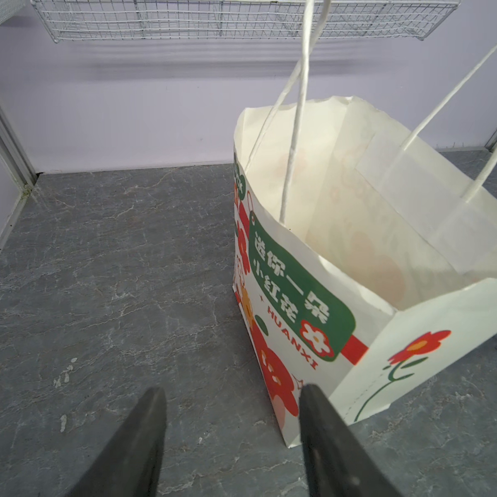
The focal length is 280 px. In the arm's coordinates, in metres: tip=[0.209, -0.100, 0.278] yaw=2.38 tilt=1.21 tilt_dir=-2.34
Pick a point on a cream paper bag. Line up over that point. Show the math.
Cream paper bag: pixel (398, 266)
Spot straight below the gripper: (215, 485)
Gap right in the picture ≈ 0.157 m
Gap up in the picture ≈ 0.129 m
Picture right, in the arm's axes = (cos(yaw), sin(yaw)) = (cos(2.38), sin(2.38)) = (-0.724, 0.690)
Picture up, in the arm's axes = (-sin(yaw), cos(yaw)) = (-0.690, -0.724)
Move = gap right × picture right + gap up × picture up = 0.157 × (-0.724, 0.690) + 0.129 × (-0.690, -0.724) = (-0.203, 0.015) m
New position = tip + move = (0.209, -0.100) + (-0.203, 0.015) = (0.006, -0.085) m
Distance to move = √((-0.203)² + 0.015²) = 0.204 m
Lined up to begin with (within 0.02 m)? 0.204 ≥ 0.02, so no
